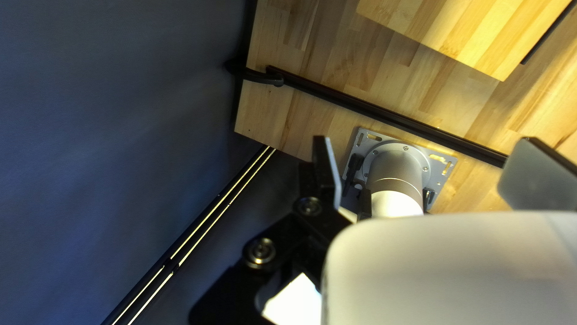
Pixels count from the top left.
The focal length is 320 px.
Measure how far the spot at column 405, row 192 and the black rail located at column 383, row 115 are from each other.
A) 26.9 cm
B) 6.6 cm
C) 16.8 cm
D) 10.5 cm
C)
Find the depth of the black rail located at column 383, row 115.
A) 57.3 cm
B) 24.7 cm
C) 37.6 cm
A)
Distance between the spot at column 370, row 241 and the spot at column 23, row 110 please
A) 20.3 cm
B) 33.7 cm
B)
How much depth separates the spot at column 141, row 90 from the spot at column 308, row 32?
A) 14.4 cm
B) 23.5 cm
A)
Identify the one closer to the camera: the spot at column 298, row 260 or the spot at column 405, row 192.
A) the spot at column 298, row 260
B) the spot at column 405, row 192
A)
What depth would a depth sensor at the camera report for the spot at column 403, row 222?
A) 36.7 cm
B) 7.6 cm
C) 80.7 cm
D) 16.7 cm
B)
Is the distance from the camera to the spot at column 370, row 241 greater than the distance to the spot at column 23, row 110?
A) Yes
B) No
B)
